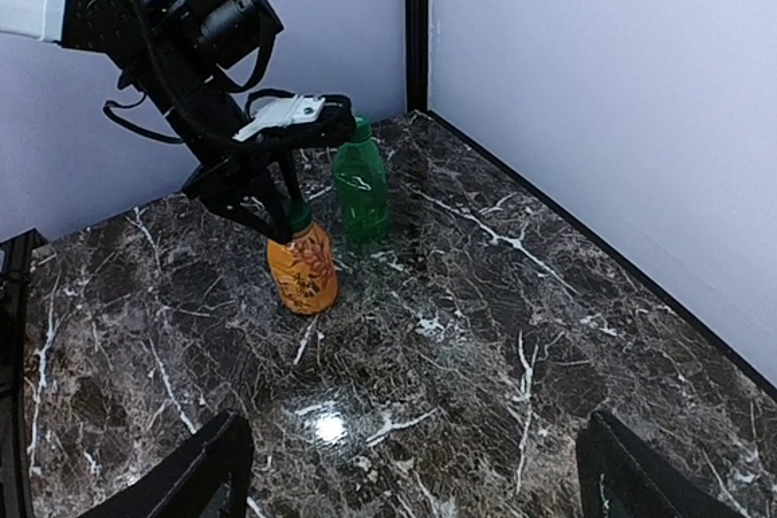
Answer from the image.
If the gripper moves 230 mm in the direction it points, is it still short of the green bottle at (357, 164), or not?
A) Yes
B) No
A)
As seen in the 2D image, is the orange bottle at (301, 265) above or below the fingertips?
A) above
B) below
A)
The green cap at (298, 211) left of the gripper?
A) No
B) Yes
B)
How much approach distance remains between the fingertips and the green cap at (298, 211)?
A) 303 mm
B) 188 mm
A)
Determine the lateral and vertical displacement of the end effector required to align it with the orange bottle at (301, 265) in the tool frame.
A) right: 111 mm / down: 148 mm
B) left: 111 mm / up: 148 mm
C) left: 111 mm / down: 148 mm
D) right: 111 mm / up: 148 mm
C)
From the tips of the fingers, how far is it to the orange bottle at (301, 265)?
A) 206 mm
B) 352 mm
B)
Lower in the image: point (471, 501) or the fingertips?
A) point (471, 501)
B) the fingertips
A)
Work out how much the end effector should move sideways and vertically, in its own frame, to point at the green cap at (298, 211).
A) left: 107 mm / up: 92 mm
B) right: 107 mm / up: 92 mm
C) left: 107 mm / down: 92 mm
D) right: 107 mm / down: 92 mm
C)
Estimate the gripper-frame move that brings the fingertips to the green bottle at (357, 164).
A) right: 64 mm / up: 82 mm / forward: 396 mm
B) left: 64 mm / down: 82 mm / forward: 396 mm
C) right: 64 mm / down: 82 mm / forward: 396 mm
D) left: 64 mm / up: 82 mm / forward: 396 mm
B)
